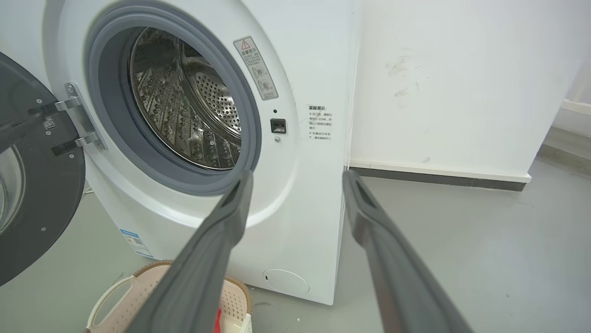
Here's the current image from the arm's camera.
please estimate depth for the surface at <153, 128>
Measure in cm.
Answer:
55.2 centimeters
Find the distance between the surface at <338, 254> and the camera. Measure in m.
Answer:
0.467 meters
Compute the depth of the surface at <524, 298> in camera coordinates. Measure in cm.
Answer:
55.5 centimeters
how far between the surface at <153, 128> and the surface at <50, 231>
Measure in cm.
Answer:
29.3 centimeters
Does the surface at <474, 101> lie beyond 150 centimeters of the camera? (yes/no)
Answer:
No
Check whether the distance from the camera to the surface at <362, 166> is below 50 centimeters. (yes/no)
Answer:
No
